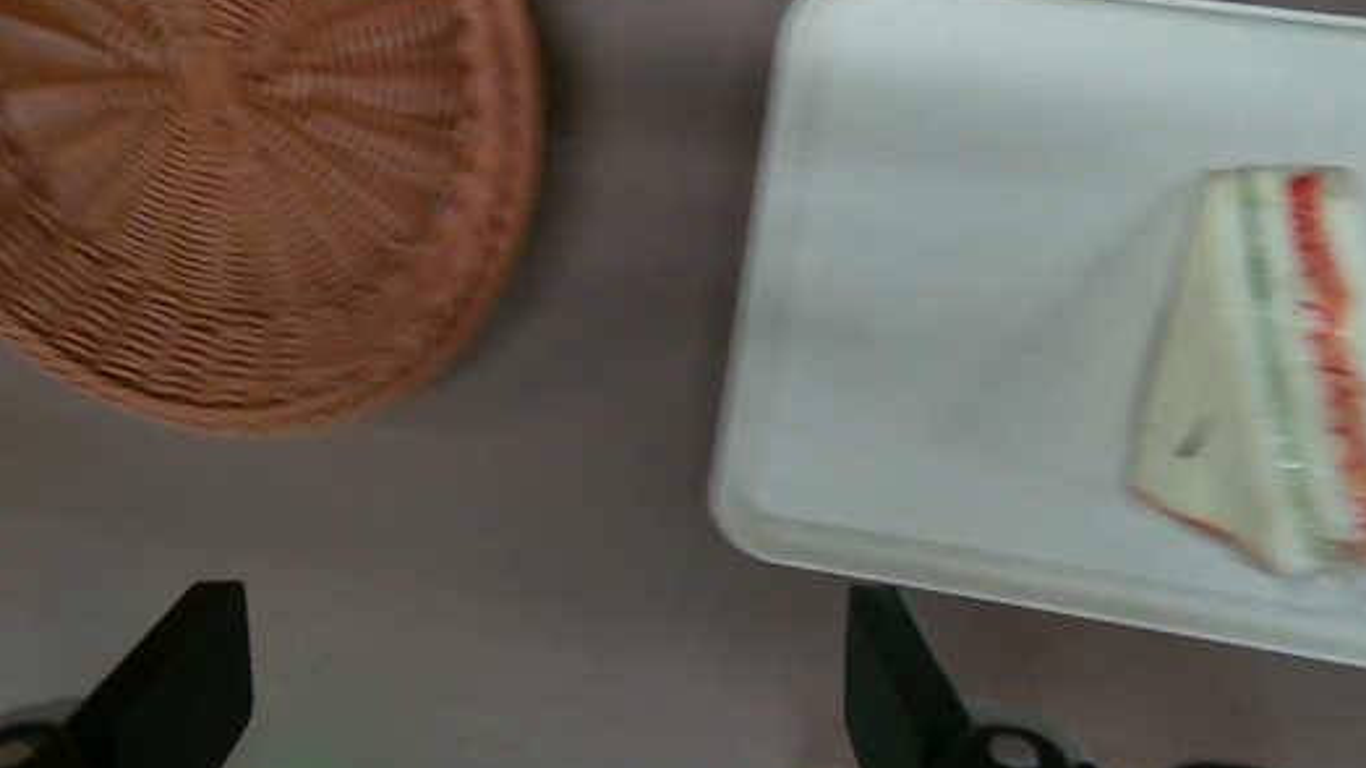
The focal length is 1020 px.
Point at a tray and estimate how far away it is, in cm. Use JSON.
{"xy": [1014, 152], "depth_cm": 39.0}
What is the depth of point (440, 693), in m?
0.543
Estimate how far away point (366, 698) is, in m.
0.553
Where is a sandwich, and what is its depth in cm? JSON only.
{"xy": [1278, 374], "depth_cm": 33.9}
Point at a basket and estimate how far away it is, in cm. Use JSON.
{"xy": [181, 50], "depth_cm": 42.3}
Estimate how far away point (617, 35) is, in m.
0.401
